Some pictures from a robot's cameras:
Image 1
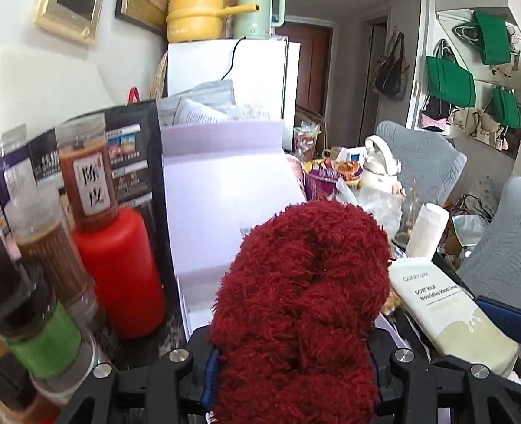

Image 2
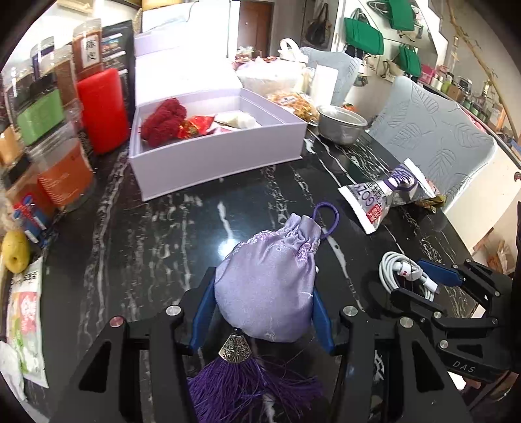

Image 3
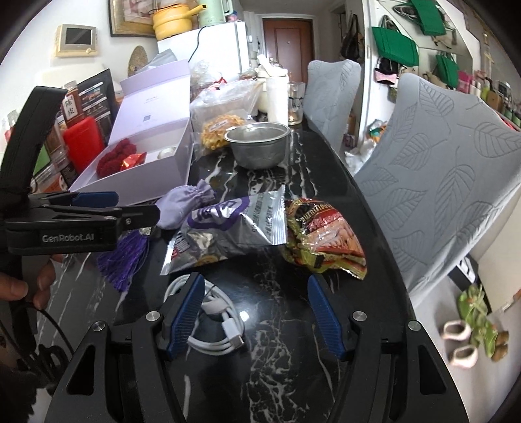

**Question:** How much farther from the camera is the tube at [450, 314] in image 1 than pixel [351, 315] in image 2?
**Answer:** 2.1 centimetres

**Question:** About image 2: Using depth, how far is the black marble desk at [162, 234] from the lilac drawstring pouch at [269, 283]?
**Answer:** 13.1 centimetres

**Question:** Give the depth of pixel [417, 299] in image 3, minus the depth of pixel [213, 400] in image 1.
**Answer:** 23.6 centimetres

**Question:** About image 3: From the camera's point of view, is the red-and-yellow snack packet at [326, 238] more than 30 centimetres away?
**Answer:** no

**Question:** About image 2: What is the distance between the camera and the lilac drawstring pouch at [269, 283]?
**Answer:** 9.3 centimetres

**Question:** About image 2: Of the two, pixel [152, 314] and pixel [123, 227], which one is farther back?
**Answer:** pixel [123, 227]

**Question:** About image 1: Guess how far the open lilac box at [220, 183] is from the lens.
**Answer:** 42.5 centimetres

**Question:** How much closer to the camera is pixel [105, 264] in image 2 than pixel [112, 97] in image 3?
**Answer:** 22.2 centimetres

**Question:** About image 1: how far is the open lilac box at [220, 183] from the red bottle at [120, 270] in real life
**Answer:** 21.9 centimetres

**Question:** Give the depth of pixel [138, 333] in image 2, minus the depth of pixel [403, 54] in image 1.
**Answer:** -165.2 centimetres

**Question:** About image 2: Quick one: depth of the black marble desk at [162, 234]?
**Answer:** 17.7 centimetres

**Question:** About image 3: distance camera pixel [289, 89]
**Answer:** 39.8 centimetres

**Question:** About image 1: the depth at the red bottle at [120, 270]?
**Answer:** 25.4 centimetres

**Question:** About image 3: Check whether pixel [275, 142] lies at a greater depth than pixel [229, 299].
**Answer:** yes

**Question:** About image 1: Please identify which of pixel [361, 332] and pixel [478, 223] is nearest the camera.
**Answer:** pixel [361, 332]

